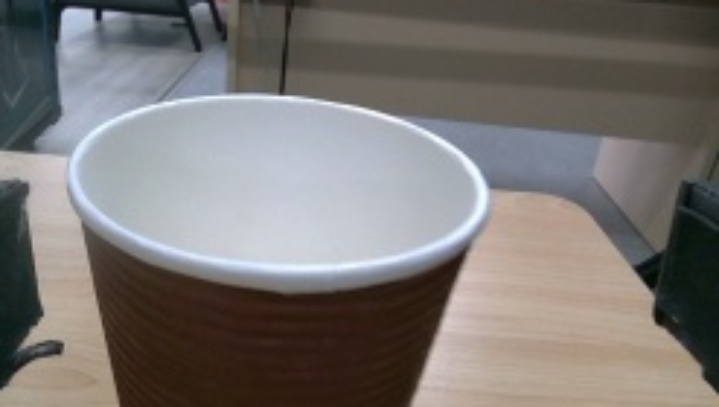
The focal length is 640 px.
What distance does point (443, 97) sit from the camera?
1553 millimetres

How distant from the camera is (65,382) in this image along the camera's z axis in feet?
0.710

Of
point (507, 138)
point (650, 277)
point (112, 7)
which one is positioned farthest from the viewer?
point (112, 7)

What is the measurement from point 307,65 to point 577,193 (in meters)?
1.072

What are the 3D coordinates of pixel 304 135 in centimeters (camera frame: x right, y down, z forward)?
(-1.5, -1.8, 16.7)

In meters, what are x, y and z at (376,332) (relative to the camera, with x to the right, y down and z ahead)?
(0.003, 0.022, 0.111)

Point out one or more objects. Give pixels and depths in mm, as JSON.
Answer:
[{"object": "cup", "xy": [275, 309], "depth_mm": 101}]

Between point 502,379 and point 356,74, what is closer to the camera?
point 502,379

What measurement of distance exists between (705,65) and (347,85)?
82.4cm

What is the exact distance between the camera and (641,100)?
1563 mm

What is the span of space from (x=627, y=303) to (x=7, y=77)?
190.6 centimetres

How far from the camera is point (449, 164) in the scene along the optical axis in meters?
0.144

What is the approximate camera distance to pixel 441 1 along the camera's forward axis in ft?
4.750

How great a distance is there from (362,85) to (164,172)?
1.410 m

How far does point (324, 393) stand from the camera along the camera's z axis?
11.5cm

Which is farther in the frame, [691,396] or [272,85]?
[272,85]

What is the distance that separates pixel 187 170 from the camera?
0.160 metres

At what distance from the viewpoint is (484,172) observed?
218.9 cm
